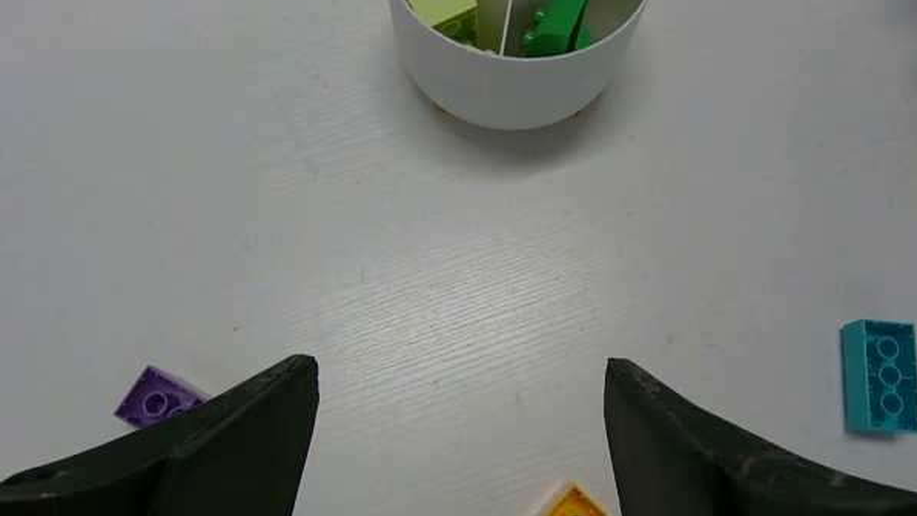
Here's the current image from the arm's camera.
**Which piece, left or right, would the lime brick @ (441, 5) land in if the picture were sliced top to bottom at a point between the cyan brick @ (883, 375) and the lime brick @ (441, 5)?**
left

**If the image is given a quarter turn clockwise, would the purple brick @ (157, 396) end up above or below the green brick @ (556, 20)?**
above

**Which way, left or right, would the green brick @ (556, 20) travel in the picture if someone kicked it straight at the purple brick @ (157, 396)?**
left

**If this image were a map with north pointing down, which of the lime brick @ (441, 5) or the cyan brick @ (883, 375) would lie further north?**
the cyan brick

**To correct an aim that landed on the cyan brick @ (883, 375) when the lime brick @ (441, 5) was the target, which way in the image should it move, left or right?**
left

